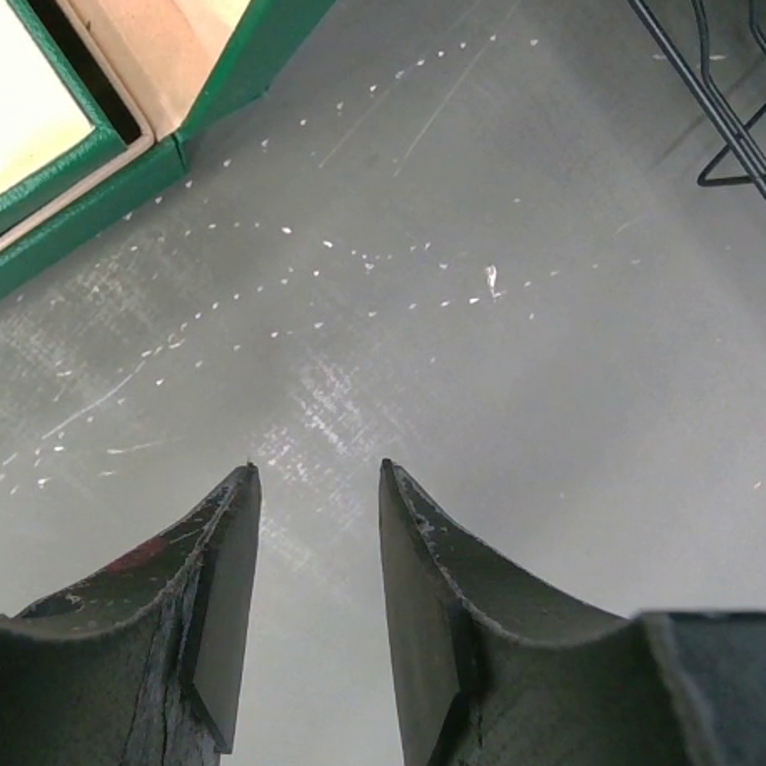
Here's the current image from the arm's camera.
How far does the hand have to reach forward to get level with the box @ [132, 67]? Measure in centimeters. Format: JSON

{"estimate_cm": 8.7}

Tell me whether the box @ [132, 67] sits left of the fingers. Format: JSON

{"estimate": true}

